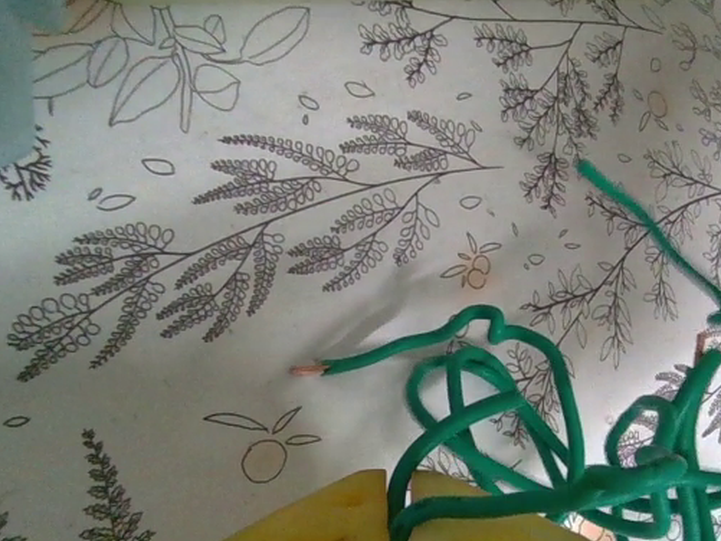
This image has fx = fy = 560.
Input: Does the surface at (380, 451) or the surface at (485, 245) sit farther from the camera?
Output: surface at (485, 245)
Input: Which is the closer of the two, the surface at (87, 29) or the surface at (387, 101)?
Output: surface at (87, 29)
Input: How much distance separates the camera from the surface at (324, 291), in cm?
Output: 11.6
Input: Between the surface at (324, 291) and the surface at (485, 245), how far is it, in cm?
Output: 4.4
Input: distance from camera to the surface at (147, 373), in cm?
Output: 9.9
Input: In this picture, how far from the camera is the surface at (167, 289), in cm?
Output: 10.3
